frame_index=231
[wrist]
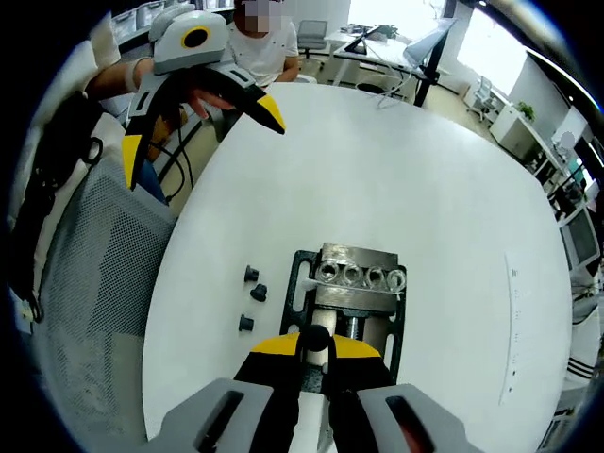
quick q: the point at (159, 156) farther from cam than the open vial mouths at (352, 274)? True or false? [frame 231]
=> true
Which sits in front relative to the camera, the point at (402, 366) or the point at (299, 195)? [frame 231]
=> the point at (402, 366)
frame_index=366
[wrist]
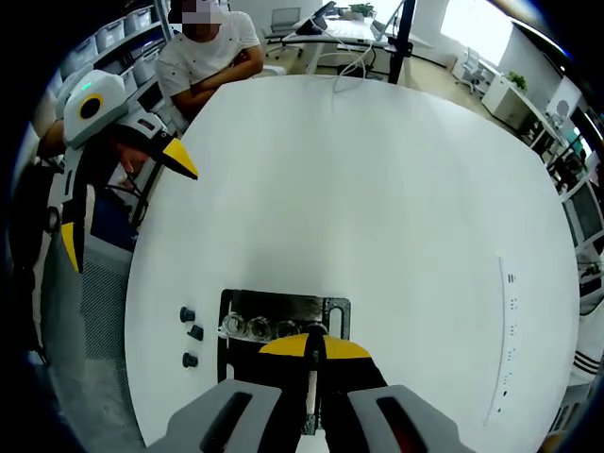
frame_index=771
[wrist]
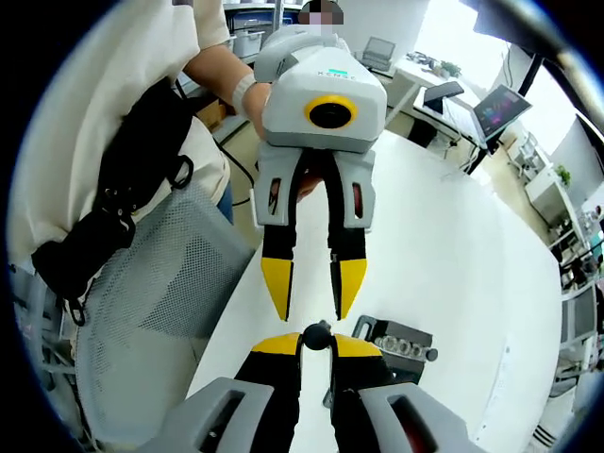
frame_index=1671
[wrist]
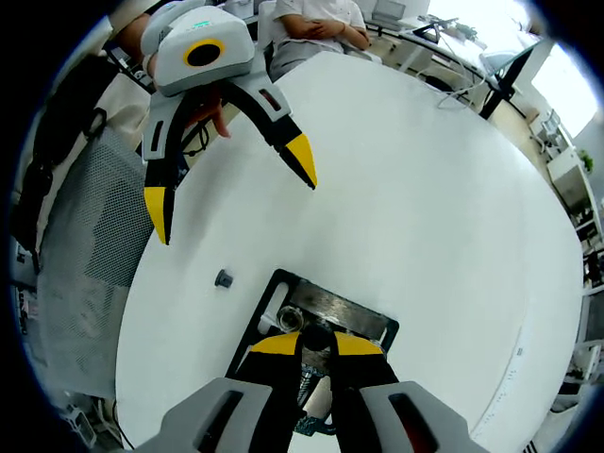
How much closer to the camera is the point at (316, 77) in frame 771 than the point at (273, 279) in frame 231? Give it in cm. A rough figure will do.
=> 15 cm
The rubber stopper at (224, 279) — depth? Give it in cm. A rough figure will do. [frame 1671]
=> 18 cm
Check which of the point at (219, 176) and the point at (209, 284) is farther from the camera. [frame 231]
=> the point at (219, 176)
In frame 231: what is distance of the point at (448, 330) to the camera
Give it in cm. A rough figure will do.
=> 20 cm
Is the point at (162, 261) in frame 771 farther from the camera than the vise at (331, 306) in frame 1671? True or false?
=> true
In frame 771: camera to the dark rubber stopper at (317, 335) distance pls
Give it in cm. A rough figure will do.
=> 12 cm
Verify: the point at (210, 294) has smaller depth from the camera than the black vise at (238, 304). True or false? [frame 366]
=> false
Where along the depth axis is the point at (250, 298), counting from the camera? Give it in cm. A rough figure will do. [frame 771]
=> 27 cm
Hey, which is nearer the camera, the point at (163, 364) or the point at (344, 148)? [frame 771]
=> the point at (344, 148)
